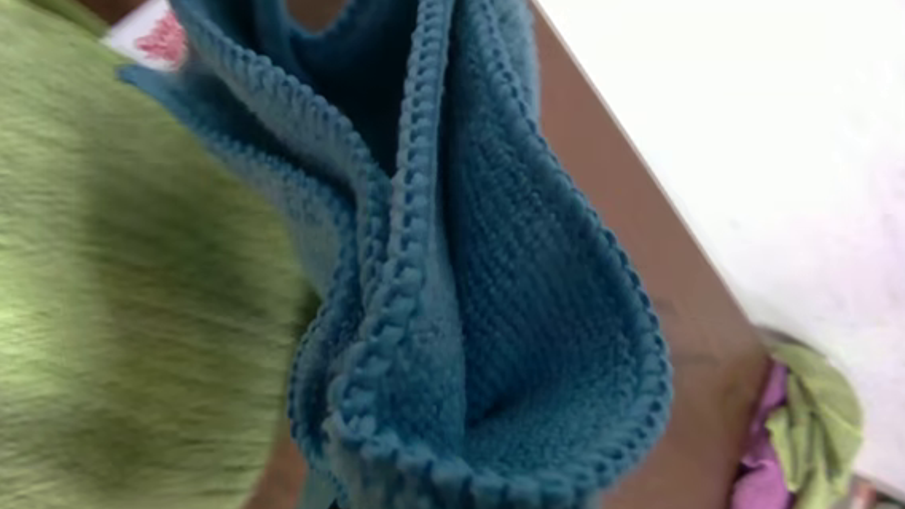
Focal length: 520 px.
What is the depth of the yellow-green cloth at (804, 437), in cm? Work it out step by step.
Actual span: about 9.0 cm
Edge pixels: (771, 437), (861, 437)
Span in pixels = 861 - 771 = 90 px
Distance = focal length * actual span / span in pixels = 520 * 9.0 / 90 = 52.0 cm
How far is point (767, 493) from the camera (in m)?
0.541
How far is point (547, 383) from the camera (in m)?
0.075
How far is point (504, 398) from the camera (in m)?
0.078
